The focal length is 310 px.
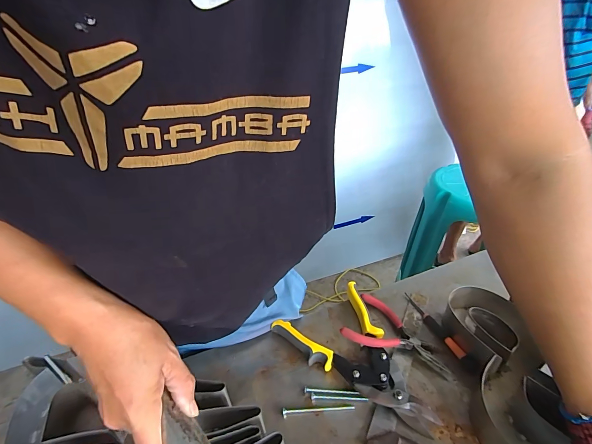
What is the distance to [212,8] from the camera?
14.4cm

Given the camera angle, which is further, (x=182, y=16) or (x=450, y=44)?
(x=450, y=44)

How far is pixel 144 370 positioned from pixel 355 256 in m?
1.420

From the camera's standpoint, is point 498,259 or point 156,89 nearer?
point 156,89

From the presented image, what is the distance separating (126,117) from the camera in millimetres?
150

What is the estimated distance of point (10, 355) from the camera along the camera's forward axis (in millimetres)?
1302

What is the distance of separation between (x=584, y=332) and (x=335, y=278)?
136.4cm

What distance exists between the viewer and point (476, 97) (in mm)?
211

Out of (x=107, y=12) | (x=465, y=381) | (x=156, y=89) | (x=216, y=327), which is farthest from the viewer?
(x=465, y=381)

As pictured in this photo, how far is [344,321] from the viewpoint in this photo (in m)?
0.491

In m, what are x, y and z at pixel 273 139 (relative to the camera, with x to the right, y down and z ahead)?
(-0.015, -0.053, 0.199)

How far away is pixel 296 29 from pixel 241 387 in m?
0.418

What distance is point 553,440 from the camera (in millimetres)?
324

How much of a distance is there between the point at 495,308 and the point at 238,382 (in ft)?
1.252

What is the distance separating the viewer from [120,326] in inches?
10.84

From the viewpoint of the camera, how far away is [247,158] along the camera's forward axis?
0.660ft

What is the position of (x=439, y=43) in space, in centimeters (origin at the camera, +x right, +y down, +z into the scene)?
(9.3, -11.5, 19.9)

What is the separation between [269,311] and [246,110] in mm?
348

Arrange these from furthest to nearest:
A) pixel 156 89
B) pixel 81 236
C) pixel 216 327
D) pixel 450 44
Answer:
pixel 216 327, pixel 81 236, pixel 450 44, pixel 156 89

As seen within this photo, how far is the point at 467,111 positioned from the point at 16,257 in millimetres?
381

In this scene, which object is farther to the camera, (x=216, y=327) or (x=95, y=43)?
(x=216, y=327)

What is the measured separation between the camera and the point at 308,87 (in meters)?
0.187

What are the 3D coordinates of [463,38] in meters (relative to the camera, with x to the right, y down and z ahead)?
(0.102, -0.111, 0.188)
